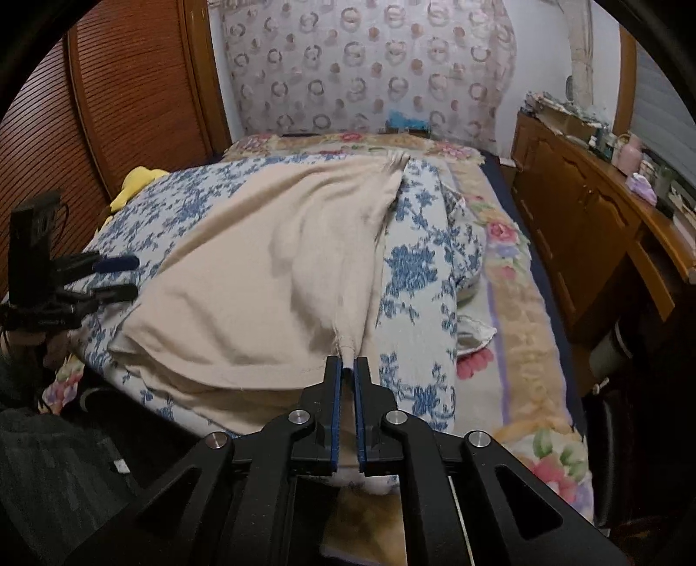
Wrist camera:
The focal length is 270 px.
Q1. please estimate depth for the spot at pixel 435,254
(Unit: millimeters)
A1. 253 millimeters.

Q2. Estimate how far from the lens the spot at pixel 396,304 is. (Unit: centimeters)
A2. 21.4 centimeters.

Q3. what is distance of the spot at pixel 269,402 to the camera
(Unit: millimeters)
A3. 168 millimeters.

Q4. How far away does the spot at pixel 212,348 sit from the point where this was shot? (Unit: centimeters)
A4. 18.7 centimeters.

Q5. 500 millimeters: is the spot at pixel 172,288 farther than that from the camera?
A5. No.

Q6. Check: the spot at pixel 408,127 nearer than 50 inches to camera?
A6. No.

